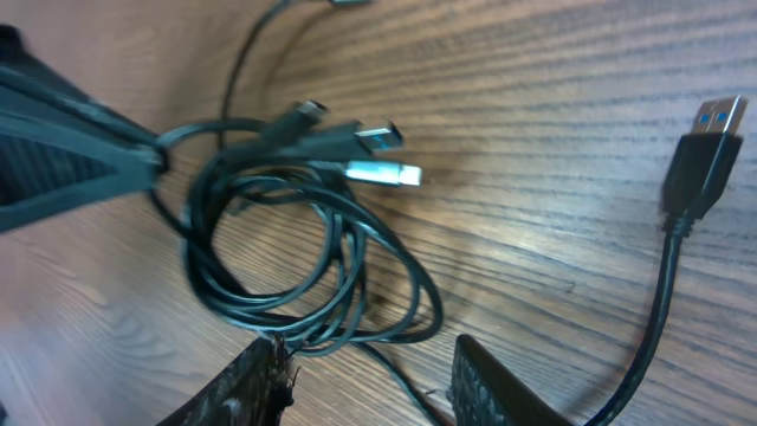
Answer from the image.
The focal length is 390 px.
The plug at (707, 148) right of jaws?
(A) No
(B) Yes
B
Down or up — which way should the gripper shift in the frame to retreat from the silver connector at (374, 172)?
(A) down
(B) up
A
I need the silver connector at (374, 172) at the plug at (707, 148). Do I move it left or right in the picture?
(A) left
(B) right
B
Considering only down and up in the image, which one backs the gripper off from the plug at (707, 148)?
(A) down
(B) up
A
